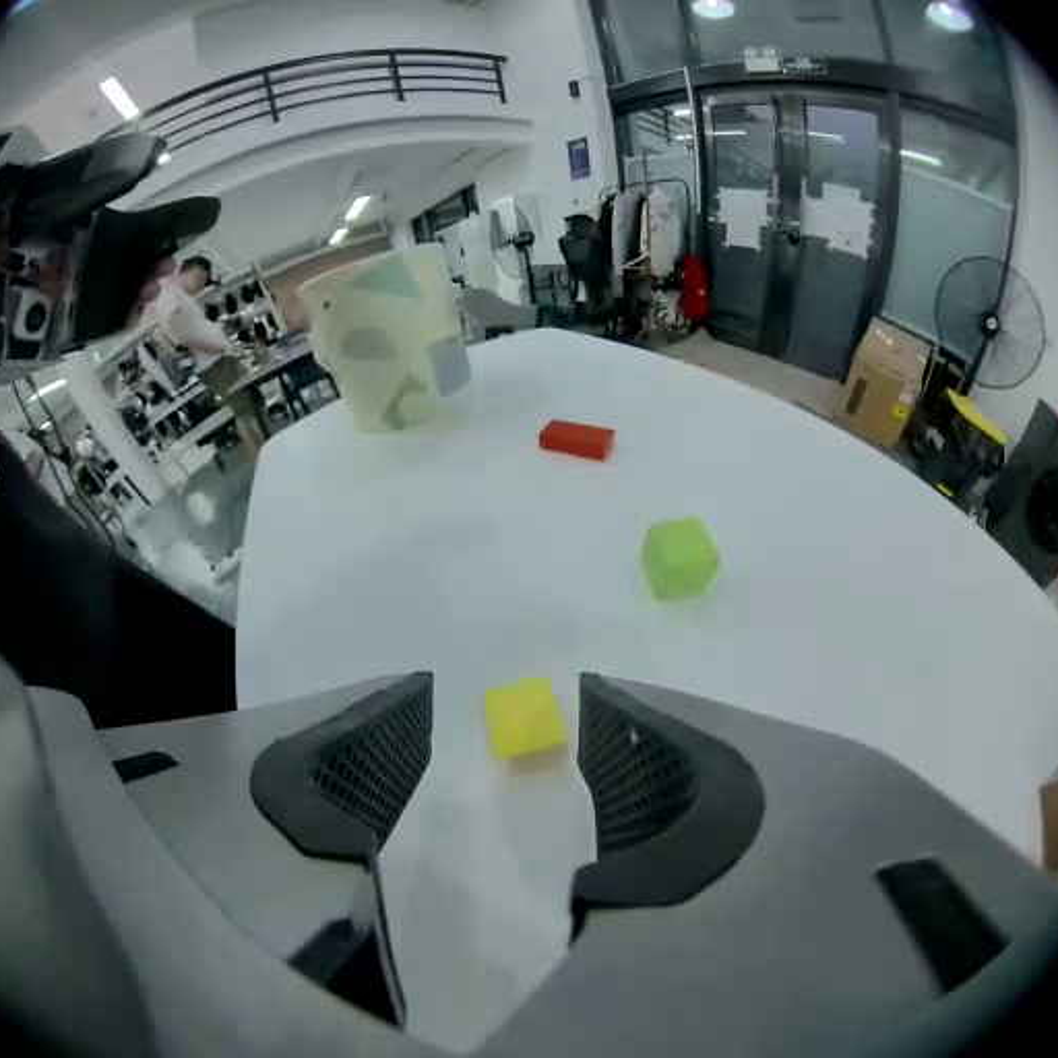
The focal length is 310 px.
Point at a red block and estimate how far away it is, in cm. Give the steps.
Position in the image: (575, 439)
Opposite edges: (542, 433), (611, 445)
Span in the image = sqrt((611 - 542)**2 + (445 - 433)**2) = 70 px
Physical span ~ 6.2 cm
Distance from the camera = focal length * physical span / span in the image = 310 * 6.2 / 70 = 27.5 cm
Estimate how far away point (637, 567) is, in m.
0.181
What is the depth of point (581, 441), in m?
0.256
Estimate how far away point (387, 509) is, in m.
0.261
